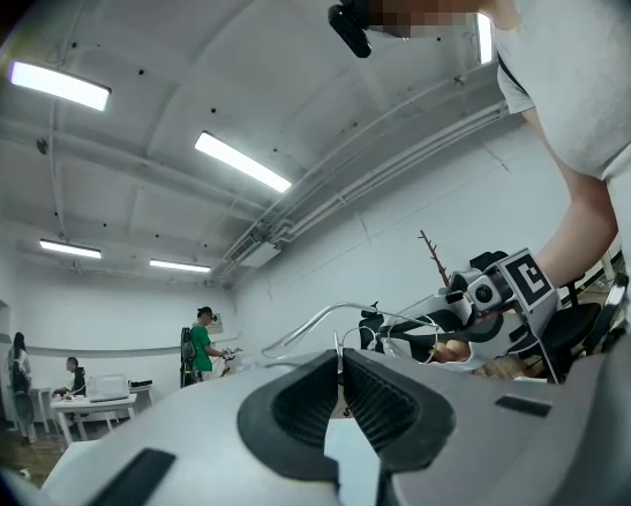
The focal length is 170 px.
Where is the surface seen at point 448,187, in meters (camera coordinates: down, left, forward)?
(-1.054, -2.010, 2.182)

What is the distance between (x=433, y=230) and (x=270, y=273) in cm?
328.8

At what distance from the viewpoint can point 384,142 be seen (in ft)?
8.555

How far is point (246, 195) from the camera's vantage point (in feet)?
9.682

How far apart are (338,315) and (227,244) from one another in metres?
2.765

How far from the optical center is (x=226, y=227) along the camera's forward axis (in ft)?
10.779

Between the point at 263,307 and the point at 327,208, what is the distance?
253.9 cm

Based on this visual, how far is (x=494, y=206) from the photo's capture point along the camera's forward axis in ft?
5.632

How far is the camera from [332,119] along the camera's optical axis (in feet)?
7.281

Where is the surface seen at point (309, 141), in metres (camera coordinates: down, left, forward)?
(-1.698, 0.118, 2.455)

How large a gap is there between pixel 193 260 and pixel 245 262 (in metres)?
1.136

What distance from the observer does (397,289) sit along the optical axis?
7.652ft

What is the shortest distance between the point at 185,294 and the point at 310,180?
3.638 m

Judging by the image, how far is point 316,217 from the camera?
9.606 feet

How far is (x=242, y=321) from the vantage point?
4.090 m

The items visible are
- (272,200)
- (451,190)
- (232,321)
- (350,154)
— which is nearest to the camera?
(451,190)

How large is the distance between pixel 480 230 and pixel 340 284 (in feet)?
7.544

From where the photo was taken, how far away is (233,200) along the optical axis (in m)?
2.818

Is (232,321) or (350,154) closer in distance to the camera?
(350,154)

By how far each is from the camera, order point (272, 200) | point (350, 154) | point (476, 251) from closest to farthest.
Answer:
1. point (476, 251)
2. point (350, 154)
3. point (272, 200)

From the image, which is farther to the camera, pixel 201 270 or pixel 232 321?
pixel 232 321

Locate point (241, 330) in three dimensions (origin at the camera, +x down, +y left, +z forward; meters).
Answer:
(1.933, 1.903, 4.055)

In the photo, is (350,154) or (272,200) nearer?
(350,154)
